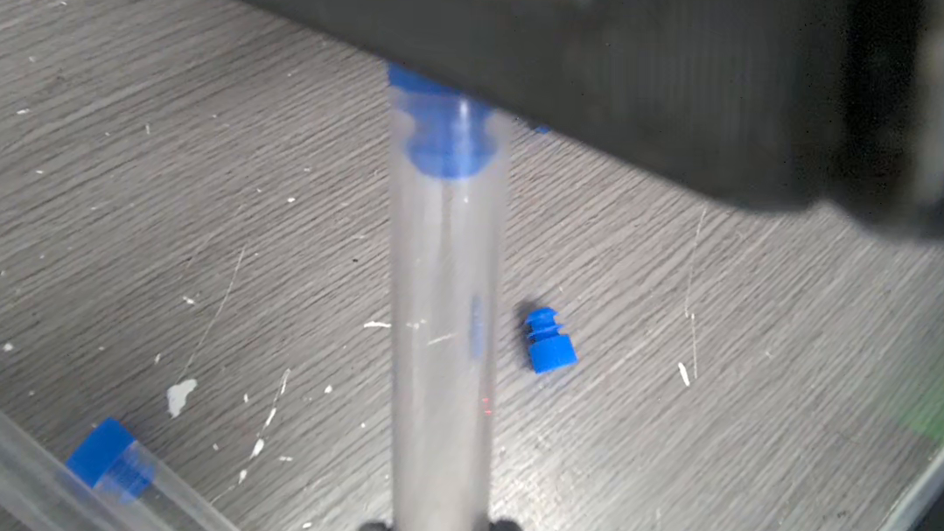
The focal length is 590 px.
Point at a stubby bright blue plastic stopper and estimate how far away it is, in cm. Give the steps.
Position in the image: (94, 462)
Opposite edges: (86, 438), (141, 493)
Size in pixels = √((141 - 86)² + (493 - 438)²) = 78 px
Real size ≈ 2.1 cm
Depth = focal length · real size / size in pixels = 590 · 2.1 / 78 = 15.9 cm
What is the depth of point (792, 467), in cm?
24.4
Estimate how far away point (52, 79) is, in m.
0.193
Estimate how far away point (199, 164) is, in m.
0.200
